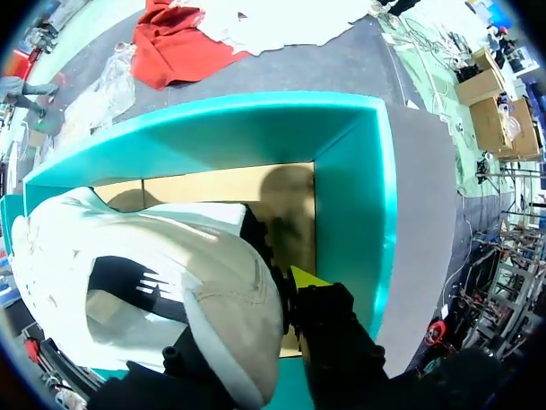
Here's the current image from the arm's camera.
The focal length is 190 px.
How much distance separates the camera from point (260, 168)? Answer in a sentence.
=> The depth is 198 millimeters.
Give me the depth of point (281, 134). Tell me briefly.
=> Close to 103 millimeters.
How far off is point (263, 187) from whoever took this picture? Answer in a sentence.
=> It's roughly 200 millimeters from the lens.
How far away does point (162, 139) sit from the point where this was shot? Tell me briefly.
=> 87 millimeters, roughly.
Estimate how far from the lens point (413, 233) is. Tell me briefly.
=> Estimated at 224 millimeters.
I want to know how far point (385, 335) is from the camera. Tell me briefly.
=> Maybe 234 millimeters.
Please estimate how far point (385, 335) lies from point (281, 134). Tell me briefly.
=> About 364 millimeters.
